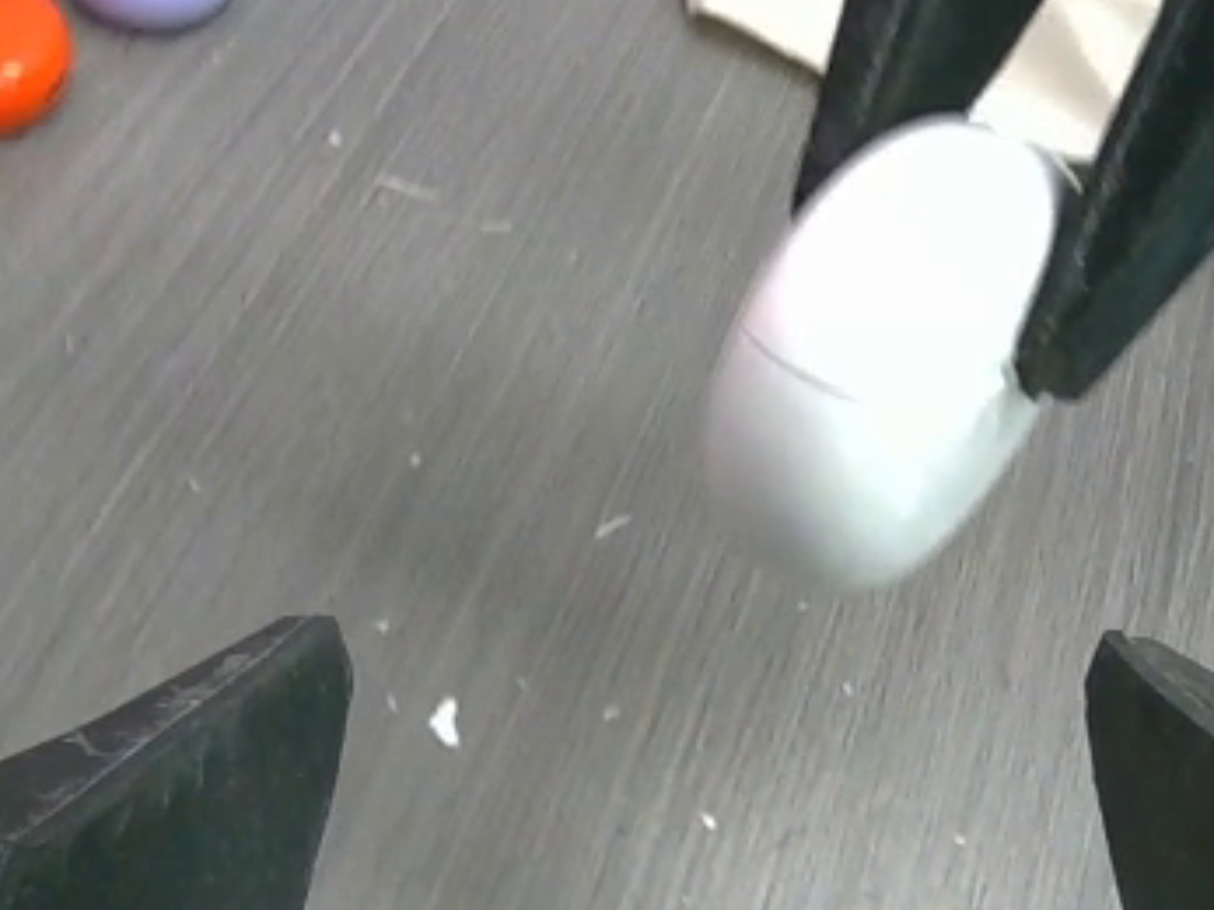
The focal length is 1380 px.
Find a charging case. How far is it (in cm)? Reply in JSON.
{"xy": [879, 351], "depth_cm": 11.5}
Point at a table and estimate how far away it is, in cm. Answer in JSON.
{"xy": [313, 526], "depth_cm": 32.0}
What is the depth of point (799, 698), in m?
0.33
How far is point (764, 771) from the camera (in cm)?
31.9
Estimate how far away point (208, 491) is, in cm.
31.8
